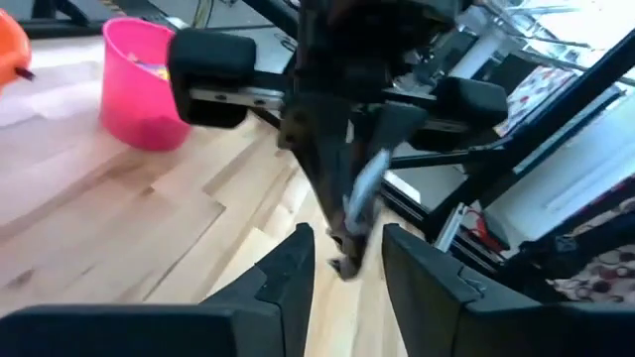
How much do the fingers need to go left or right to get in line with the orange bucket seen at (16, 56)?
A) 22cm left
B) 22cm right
A) 22cm left
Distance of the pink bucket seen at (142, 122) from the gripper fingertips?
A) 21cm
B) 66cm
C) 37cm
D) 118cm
C) 37cm
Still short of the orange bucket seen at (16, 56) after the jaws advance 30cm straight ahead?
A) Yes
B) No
B) No
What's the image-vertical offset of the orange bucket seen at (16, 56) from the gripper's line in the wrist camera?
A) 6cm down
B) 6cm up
B) 6cm up
